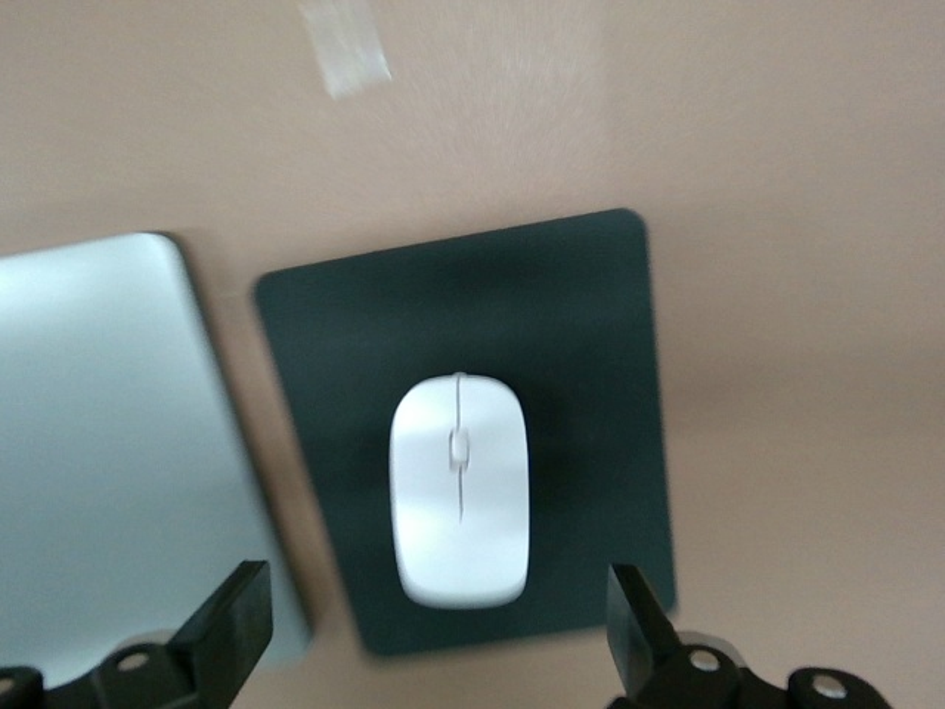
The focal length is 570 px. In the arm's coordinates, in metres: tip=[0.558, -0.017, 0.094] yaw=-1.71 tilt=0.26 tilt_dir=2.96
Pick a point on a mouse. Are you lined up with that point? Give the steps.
Mouse: at (458, 427)
Going straight down, the gripper lands at: (454, 438)
Error right in the picture ≈ 0.003 m
Error up in the picture ≈ 0.003 m
Picture right, in the arm's axes = (cos(yaw), sin(yaw)) = (cos(-1.71), sin(-1.71)) = (-0.139, -0.990)
Picture up, in the arm's axes = (-sin(yaw), cos(yaw)) = (0.990, -0.139)
Move = error right × picture right + error up × picture up = 0.003 × (-0.139, -0.990) + 0.003 × (0.990, -0.139) = (0.003, -0.003) m
New position = tip + move = (0.558, -0.017) + (0.003, -0.003) = (0.561, -0.020) m
Length of the move = √(0.003² + (-0.003)²) = 0.004 m
Lined up (within 0.02 m)? 0.004 < 0.02, so yes
